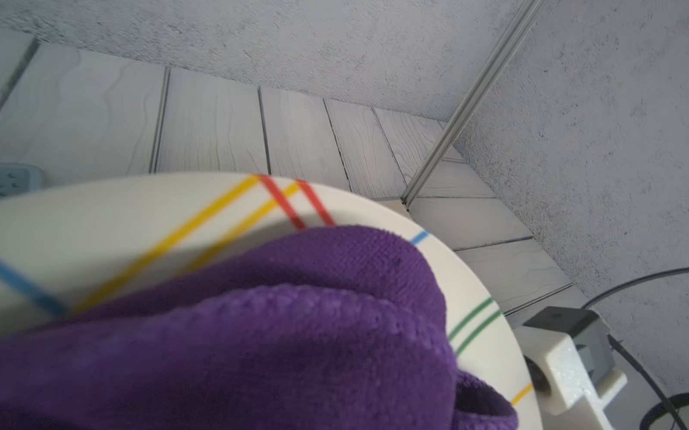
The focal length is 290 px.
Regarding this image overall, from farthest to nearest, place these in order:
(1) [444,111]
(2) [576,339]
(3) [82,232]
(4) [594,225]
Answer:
(1) [444,111], (4) [594,225], (2) [576,339], (3) [82,232]

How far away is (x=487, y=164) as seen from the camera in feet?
2.393

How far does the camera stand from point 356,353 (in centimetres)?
5.5

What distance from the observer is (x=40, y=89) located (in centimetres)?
39.0

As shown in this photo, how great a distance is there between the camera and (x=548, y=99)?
1.951 feet

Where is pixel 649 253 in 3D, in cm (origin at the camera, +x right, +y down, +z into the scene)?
(56.5, 6.5, 48.3)

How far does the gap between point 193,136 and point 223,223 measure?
1.472 feet

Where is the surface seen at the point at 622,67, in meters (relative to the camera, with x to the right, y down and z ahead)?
(0.502, -0.250, 0.489)

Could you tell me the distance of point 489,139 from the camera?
71.5 cm

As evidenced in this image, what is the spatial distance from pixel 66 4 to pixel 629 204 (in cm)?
87.9

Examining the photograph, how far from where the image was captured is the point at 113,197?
0.068 meters

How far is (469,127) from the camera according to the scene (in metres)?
0.757

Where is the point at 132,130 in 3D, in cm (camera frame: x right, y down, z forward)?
(-28.4, -10.6, 42.7)

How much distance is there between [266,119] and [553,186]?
0.609 meters

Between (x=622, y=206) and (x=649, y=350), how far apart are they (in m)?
0.263

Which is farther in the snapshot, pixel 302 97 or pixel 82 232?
pixel 302 97

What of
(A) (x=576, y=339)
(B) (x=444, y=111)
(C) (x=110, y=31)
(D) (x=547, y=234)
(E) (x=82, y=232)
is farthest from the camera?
(B) (x=444, y=111)

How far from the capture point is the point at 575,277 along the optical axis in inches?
23.29

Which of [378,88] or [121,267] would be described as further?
[378,88]

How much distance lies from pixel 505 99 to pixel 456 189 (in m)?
0.230

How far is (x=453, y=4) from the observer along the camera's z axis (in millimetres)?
538

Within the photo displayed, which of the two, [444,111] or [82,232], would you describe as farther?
[444,111]

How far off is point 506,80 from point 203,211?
30.76 inches
